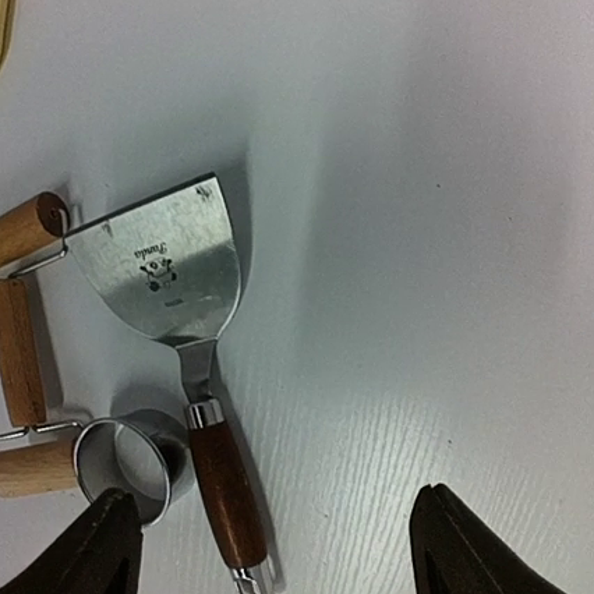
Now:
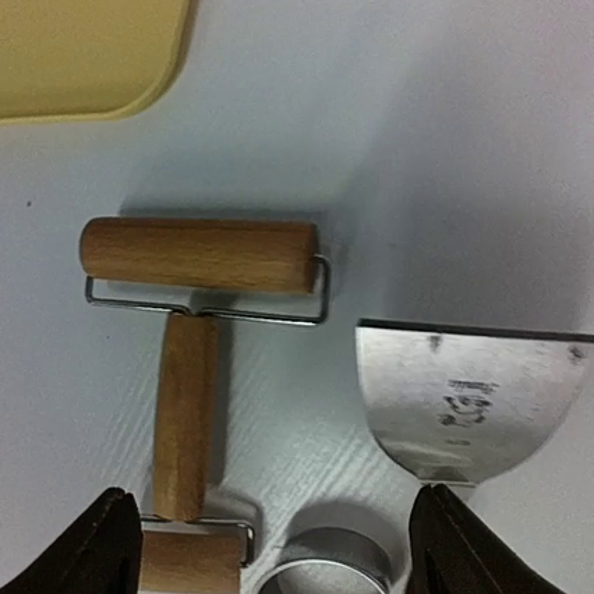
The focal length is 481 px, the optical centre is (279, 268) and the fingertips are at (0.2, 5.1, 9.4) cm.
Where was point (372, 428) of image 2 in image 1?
[117, 314]
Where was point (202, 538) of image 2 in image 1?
[51, 443]
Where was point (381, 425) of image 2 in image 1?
[119, 309]
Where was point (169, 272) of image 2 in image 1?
out of view
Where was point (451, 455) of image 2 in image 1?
[177, 316]
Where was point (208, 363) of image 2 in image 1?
[15, 305]
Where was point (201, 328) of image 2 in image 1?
[6, 285]
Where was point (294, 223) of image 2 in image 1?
[36, 195]
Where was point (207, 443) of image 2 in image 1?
[29, 363]
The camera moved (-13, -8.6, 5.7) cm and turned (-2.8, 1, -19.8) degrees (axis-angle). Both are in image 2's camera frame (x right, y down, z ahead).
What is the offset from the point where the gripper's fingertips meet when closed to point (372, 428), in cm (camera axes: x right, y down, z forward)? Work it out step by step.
Same point in image 1: (117, 314)
Lens distortion: small
Without the rotation = (117, 314) rotated by (2.8, -1, 19.8) degrees = (106, 232)
Disparity in x = 106 - 372 = -266 px
Pixels from centre = 106 - 279 = -173 px
Depth = (focal length * move right - pixels from centre * move ahead) / disparity = (481 * (-13) - (-173) * 5.7) / (-266) = (-6253 - (-986.1)) / (-266) = -5266.9 / (-266) = 19.8 cm
Right of the camera: about 4.0 cm
Down from the camera: about 6.9 cm
Offset = (right, down, depth) - fingertips = (4.0, 6.9, 19.8) - (0.2, 5.1, 9.4) = (3.8, 1.8, 10.4) cm
Between the fingers? no
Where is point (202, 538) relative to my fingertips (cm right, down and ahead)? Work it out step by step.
Same point in image 1: (51, 443)
Lens distortion: too large to triangulate
Depth: about 19.4 cm
Right of the camera: about -3.5 cm
Down from the camera: about 12.3 cm
Offset = (right, down, depth) - fingertips = (-3.5, 12.3, 19.4) - (0.2, 5.1, 9.4) = (-3.7, 7.2, 10.0) cm
Between the fingers? no
